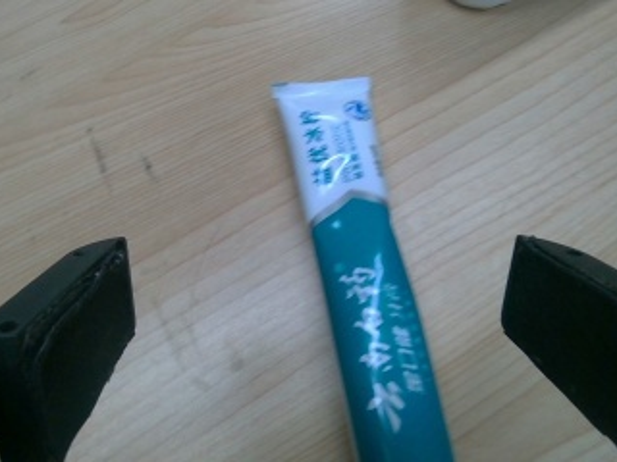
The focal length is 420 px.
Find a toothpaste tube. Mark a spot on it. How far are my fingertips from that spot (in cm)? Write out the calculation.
Where the fingertips would meet: pixel (307, 258), depth: about 11.4 cm
Toothpaste tube: pixel (392, 397), depth: about 13.4 cm
Ahead = object depth - fingertip depth = 13.4 - 11.4 = 2.0 cm
Right of the fingertips: about 2.9 cm
Down from the fingertips: about 4.6 cm
Total distance = sqrt(ahead^2 + right^2 + down^2) = sqrt(2.0^2 + 2.9^2 + 4.6^2) = 5.8 cm
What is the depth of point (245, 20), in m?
0.228
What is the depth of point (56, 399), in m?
0.064
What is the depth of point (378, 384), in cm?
13.5
